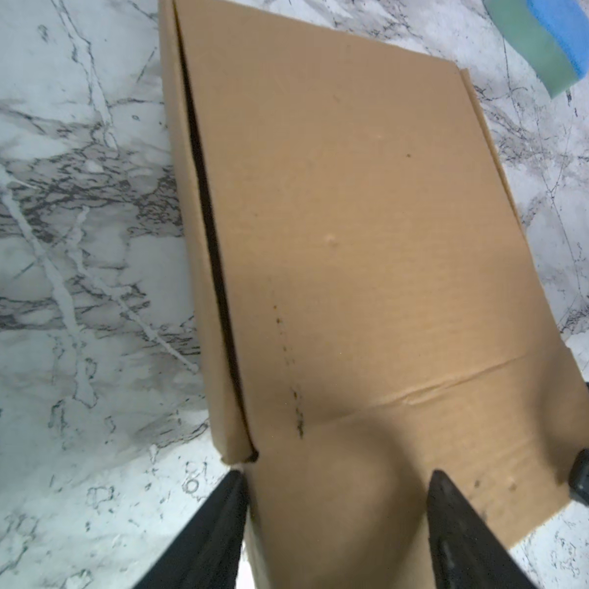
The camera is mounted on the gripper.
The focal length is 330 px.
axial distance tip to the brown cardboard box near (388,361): 2.7 cm
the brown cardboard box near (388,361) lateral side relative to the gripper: right
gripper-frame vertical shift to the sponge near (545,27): 15.9 cm up
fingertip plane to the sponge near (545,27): 28.9 cm
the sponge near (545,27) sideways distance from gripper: 18.4 cm right
